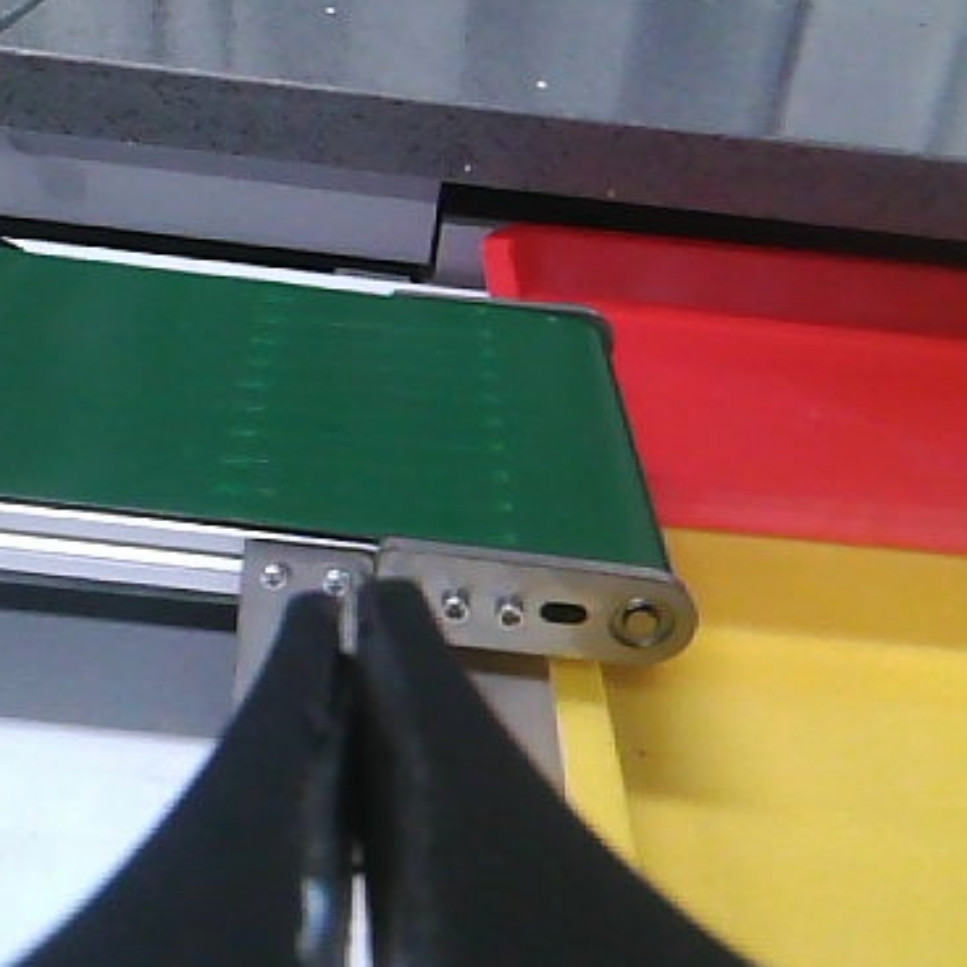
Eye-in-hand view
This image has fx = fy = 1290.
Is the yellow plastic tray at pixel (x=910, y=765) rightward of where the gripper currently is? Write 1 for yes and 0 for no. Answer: 1
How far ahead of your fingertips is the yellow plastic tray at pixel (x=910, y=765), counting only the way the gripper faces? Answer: Approx. 20.3 centimetres.
